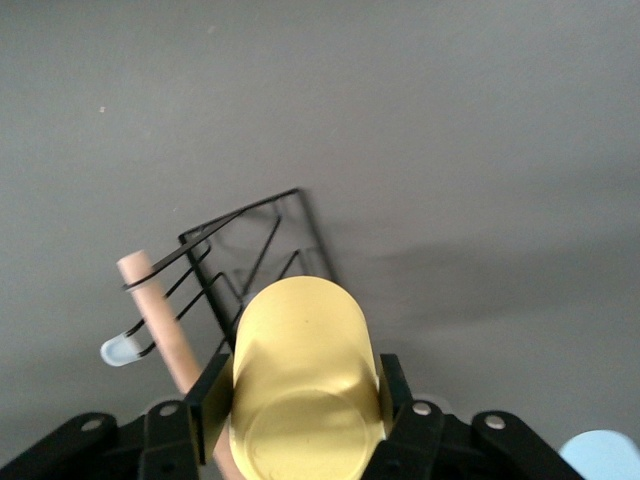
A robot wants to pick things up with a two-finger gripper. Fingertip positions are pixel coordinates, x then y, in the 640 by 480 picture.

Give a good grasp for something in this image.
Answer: [[208, 209], [216, 254]]

